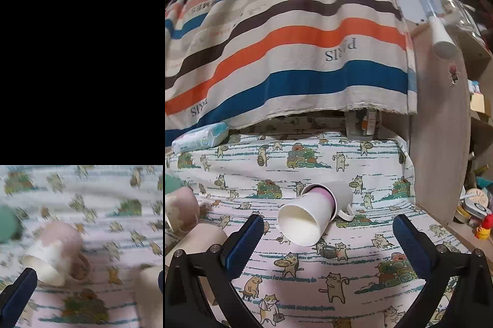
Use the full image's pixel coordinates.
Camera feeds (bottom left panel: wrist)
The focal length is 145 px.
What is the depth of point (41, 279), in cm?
24.0
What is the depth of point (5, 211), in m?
0.31
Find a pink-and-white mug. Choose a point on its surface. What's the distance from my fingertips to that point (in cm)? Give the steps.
Where the fingertips would meet: pixel (96, 265), depth ≈ 13.1 cm
Pink-and-white mug: pixel (56, 250), depth ≈ 20.6 cm
Ahead = object depth - fingertip depth = 20.6 - 13.1 = 7.5 cm
Right of the fingertips ≈ -5.9 cm
Down from the fingertips ≈ -0.1 cm
Distance = √(ahead² + right² + down²) = √(7.5² + (-5.9)² + (-0.1)²) = 9.5 cm
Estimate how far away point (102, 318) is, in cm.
19.4
